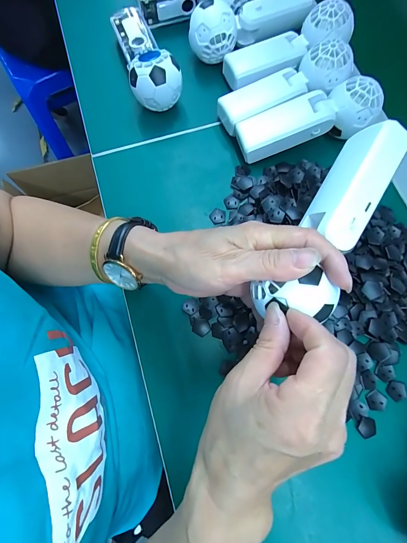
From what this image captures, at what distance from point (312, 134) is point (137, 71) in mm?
214

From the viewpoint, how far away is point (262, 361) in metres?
0.167

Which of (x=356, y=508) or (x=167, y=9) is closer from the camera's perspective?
(x=356, y=508)

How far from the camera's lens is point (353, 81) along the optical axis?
0.306m

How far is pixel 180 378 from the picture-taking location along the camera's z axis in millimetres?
275

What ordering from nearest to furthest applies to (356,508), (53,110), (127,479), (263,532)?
1. (263,532)
2. (356,508)
3. (127,479)
4. (53,110)

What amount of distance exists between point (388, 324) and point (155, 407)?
9.85 inches

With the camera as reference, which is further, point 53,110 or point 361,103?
point 53,110

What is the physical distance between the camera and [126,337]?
12.88 inches

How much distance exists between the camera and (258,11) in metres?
0.356

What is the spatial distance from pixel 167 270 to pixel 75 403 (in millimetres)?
122

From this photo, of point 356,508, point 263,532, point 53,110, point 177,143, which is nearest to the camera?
point 263,532

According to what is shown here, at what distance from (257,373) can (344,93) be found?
32.8cm

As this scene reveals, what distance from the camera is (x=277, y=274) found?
0.578ft

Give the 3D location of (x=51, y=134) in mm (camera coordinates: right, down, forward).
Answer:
(-619, -555, 1102)

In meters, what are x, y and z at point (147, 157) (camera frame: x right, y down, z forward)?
(-0.073, -0.150, 0.356)

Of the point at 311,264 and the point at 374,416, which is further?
the point at 374,416

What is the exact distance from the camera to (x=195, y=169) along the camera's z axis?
0.342 metres

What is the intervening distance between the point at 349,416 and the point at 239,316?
142mm

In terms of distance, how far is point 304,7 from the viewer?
0.371m

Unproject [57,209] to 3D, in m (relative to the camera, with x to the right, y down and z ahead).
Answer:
(-0.136, -0.058, 0.253)

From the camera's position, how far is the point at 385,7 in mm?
563

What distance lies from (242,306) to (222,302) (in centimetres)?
2.2
